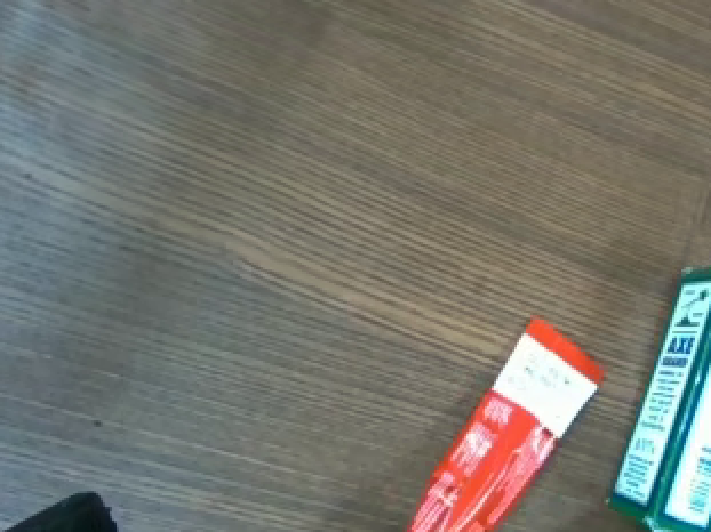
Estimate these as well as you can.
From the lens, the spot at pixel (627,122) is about 283 mm away.
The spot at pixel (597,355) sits 270 mm from the camera.
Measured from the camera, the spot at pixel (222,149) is 267 mm away.
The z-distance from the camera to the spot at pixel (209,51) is 271 mm.
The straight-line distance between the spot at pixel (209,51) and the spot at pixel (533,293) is 144 mm.
